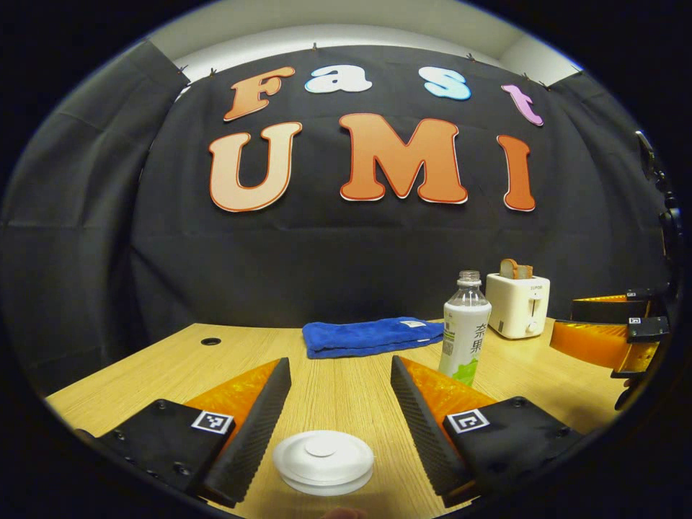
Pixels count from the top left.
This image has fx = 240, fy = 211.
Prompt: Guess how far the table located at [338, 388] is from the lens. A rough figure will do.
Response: 351 millimetres.

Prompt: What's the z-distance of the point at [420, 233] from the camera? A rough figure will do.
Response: 626 millimetres.

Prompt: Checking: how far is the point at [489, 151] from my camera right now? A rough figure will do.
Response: 587 millimetres.

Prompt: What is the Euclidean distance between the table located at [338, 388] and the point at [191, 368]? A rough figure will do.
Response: 315 millimetres.

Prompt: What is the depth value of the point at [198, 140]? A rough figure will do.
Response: 634 millimetres.

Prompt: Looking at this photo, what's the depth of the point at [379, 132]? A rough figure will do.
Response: 611 millimetres.

